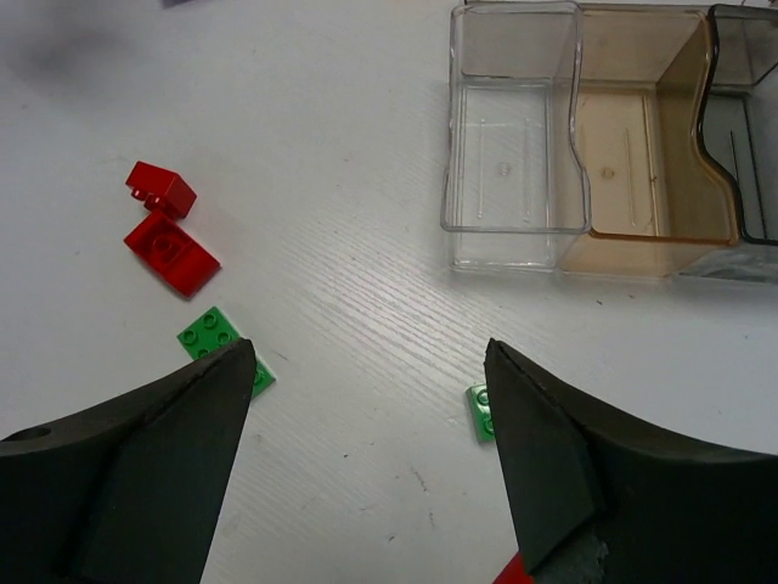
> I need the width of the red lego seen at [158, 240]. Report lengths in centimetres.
approx. 3.2 cm
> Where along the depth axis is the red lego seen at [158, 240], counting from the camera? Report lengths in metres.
approx. 0.316 m
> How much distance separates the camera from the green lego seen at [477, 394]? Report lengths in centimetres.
approx. 29.2 cm
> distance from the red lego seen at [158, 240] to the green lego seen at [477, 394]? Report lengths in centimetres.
approx. 23.1 cm
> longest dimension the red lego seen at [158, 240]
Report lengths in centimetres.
approx. 5.8 cm
